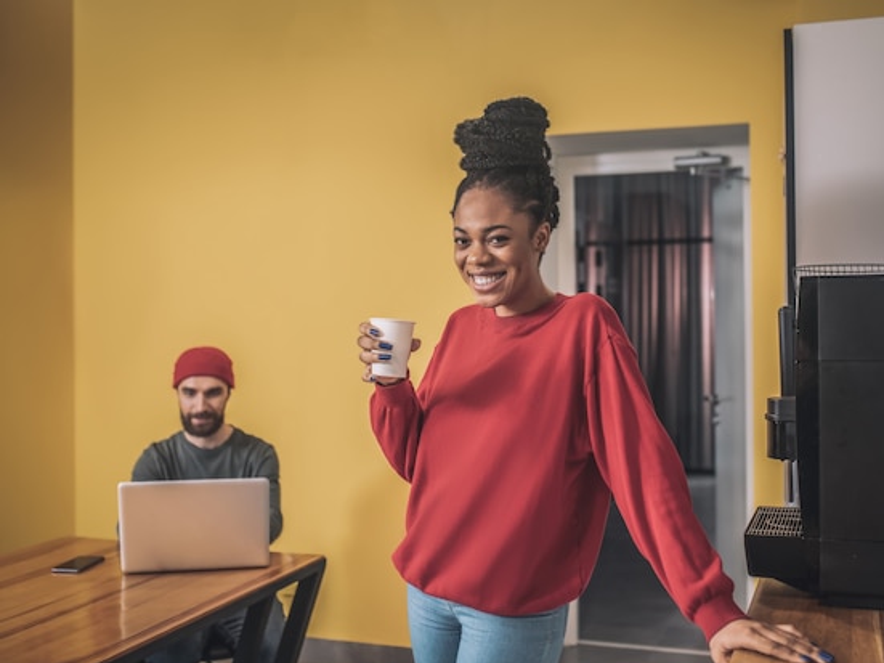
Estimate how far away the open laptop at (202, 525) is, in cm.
230.1
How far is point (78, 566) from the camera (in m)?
2.396
